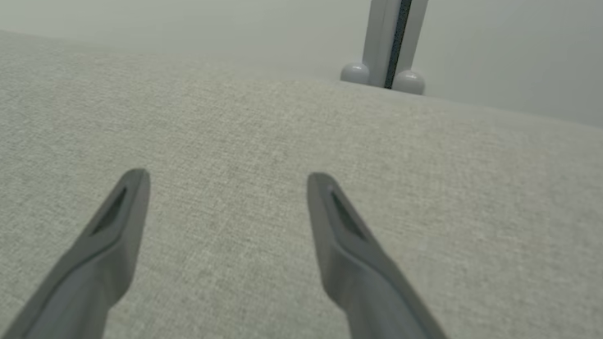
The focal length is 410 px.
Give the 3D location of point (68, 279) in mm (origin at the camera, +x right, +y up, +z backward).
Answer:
(-42, -20, -67)

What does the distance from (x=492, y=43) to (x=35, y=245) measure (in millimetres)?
511

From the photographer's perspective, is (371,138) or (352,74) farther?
(352,74)

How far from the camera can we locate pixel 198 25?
0.602 metres

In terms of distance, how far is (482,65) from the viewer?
0.519 meters

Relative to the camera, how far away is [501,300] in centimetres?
15.1

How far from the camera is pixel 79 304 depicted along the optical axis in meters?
0.063

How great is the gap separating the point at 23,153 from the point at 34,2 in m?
0.682

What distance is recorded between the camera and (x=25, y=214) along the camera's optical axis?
0.161m

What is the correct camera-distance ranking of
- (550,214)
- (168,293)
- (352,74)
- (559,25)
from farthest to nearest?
(352,74), (559,25), (550,214), (168,293)

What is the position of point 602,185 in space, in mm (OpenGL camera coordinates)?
(141, -8, -212)

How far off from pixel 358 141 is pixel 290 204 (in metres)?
0.066

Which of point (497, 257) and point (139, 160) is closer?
point (497, 257)

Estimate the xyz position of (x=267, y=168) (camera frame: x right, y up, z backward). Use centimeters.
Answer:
(-1.7, 0.1, -19.7)

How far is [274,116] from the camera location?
0.242 meters

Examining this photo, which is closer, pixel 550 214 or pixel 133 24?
pixel 550 214

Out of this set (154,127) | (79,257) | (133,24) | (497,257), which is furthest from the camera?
(133,24)

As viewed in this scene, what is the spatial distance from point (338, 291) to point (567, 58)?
1.680 feet

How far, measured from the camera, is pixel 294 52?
581 millimetres

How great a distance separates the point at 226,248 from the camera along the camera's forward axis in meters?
0.156

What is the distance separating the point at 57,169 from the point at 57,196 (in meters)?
0.021

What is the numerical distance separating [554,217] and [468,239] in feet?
0.148

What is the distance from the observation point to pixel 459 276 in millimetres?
157
